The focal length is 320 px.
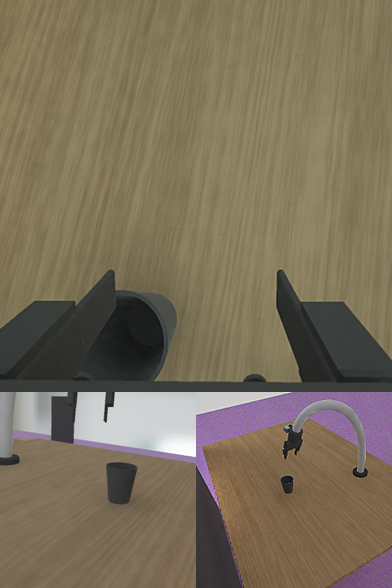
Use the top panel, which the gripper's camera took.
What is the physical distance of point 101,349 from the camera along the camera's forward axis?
10.45 inches

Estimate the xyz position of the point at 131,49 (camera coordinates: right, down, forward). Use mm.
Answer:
(-77, -175, 381)

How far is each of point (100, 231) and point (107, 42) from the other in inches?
9.04

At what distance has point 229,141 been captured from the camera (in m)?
0.341

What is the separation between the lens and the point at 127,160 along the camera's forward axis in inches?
13.93

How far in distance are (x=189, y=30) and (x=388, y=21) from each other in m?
0.225

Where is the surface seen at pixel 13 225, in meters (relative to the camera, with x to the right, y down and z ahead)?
(-0.201, 0.032, 0.358)

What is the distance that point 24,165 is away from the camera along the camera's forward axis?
0.371 m

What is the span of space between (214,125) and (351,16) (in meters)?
0.201

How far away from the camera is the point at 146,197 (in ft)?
1.124

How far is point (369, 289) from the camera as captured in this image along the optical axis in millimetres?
293

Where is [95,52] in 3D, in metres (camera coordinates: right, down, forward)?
(-0.121, -0.173, 0.387)

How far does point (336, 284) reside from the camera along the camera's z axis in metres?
0.298

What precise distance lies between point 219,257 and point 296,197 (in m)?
0.100

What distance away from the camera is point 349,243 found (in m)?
0.303

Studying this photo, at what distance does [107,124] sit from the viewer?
0.366 m

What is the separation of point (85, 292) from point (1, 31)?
0.345 m
